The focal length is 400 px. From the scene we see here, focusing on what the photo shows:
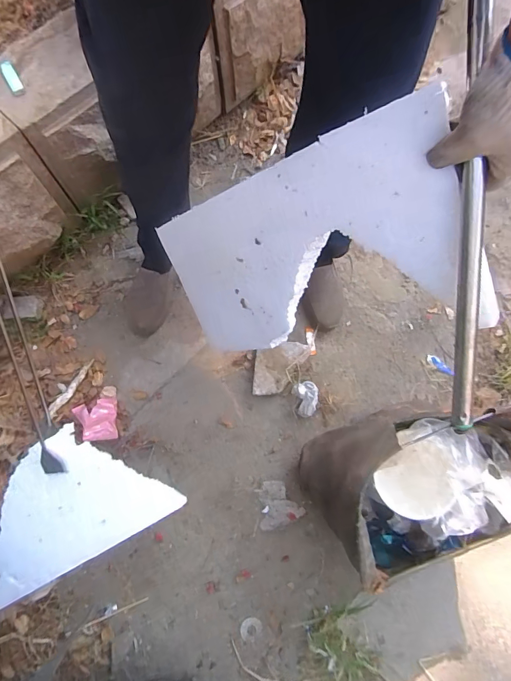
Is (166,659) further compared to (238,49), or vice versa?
(238,49)

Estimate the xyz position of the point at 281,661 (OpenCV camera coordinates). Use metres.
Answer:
(0.048, 0.587, 0.740)

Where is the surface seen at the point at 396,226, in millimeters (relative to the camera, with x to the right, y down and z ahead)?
(179, -144, 511)

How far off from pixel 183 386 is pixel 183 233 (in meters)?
0.352

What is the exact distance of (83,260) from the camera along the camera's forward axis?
1041 mm

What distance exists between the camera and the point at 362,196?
0.520 meters

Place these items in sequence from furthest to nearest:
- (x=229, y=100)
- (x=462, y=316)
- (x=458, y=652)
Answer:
1. (x=229, y=100)
2. (x=458, y=652)
3. (x=462, y=316)

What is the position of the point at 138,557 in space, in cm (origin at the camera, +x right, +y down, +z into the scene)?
(-23.4, 43.3, 80.6)

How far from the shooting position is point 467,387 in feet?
1.668

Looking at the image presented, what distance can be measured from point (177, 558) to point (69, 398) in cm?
42.4

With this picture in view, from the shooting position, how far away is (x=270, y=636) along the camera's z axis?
2.486 feet

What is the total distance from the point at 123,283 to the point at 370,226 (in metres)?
0.690

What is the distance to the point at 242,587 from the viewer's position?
31.07 inches

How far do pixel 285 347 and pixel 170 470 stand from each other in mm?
371

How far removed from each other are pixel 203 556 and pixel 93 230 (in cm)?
80.6

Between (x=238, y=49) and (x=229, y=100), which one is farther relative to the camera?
(x=229, y=100)

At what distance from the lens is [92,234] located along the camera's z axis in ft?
3.369

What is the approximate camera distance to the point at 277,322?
704mm

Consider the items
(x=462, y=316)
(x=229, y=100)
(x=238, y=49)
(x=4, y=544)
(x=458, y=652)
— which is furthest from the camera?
(x=229, y=100)

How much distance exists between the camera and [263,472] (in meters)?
0.862

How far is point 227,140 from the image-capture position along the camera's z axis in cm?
111.1

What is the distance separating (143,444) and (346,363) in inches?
19.44

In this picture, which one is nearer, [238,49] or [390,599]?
[390,599]
